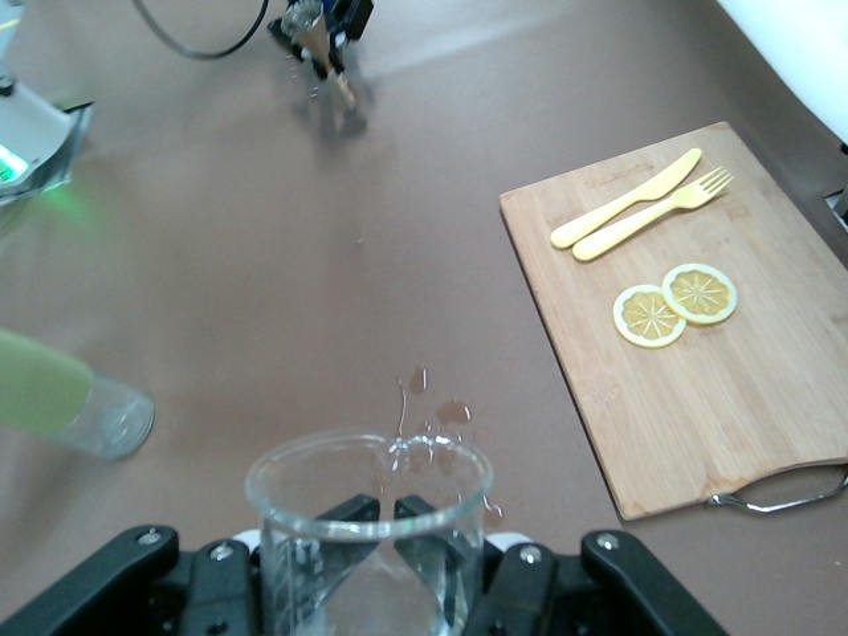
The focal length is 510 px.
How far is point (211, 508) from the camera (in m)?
0.467
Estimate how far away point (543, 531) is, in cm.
39.2
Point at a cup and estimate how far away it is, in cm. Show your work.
Position in the image: (399, 582)
Endpoints: (261, 533), (482, 533)
Span in pixels = 482 - 261 = 221 px
Actual span ≈ 4.6 cm
Depth = focal length × actual span / span in pixels = 510 × 4.6 / 221 = 10.6 cm
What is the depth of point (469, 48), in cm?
69.1
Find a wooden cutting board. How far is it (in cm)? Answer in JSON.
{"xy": [690, 420], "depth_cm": 38.7}
